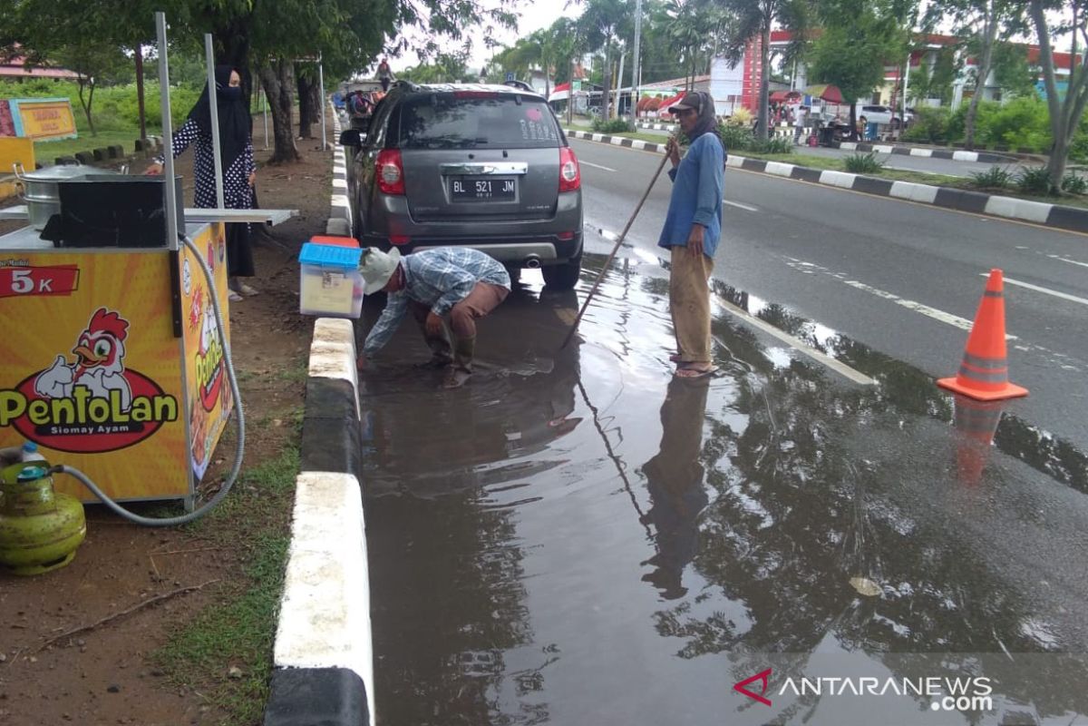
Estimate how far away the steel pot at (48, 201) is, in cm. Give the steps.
Opposite edges: (34, 229), (102, 169)
True span ≈ 32.2 cm
Span in pixels = √((102 − 34)² + (229 − 169)²) = 91 px
Focal length ≈ 950 px
Distance from the camera = focal length × true span ÷ span in pixels = 950 × 32.2 ÷ 91 = 336.2 cm
